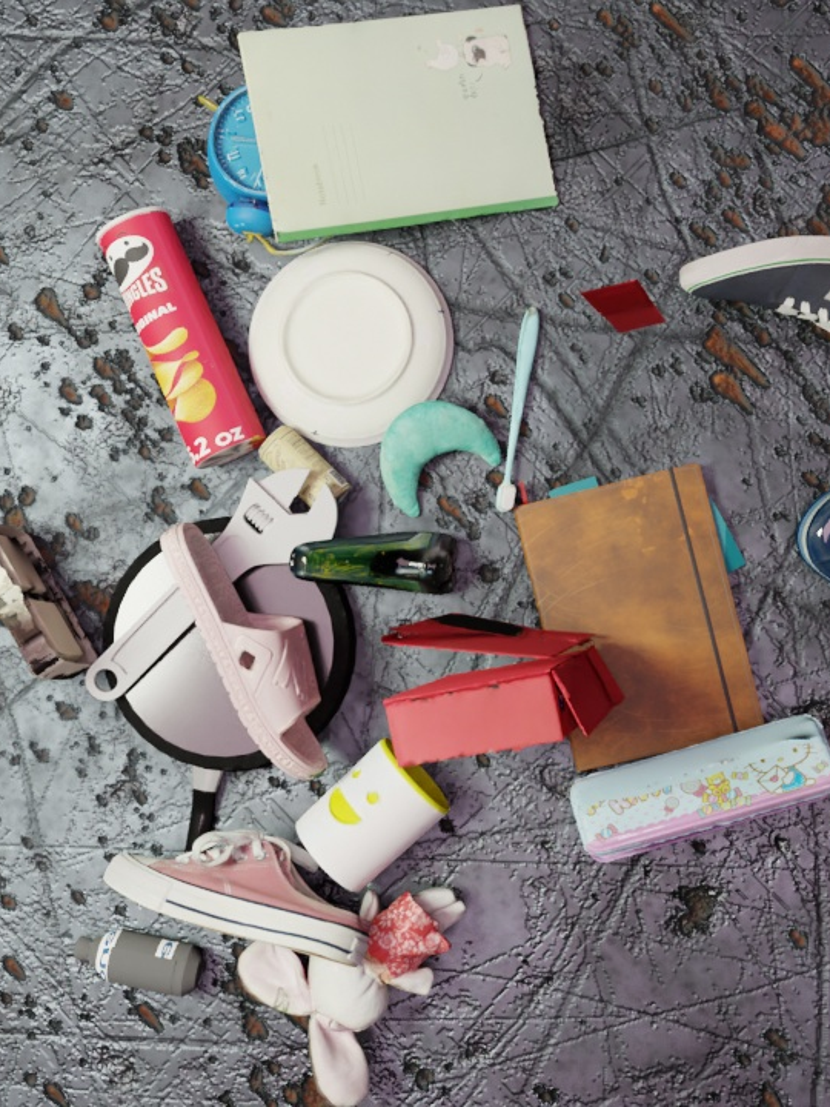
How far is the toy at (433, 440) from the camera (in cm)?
122.0
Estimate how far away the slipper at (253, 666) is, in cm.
115.6
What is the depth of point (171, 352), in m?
1.194
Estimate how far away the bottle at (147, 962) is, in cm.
123.0
